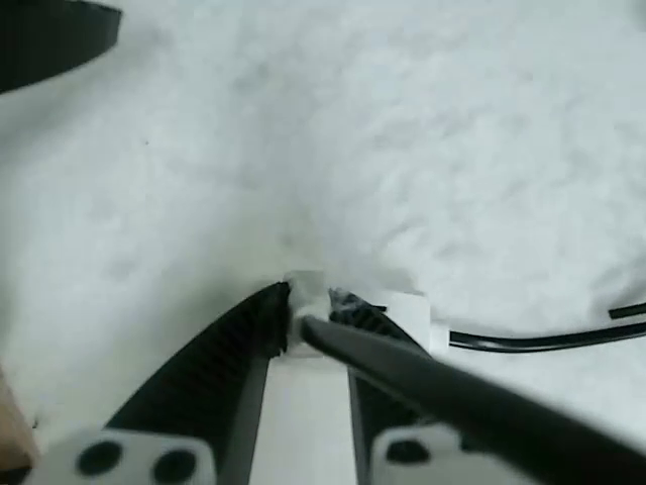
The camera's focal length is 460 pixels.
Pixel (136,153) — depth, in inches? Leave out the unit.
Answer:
7.8
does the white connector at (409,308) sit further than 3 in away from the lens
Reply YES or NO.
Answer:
YES
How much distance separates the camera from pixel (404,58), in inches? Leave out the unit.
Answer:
8.3
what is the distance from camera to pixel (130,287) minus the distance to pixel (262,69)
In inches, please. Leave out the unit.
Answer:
-1.3
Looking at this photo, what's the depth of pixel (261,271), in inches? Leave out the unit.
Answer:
7.0
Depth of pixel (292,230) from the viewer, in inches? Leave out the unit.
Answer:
7.2
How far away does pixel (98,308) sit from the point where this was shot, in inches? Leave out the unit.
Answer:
6.9
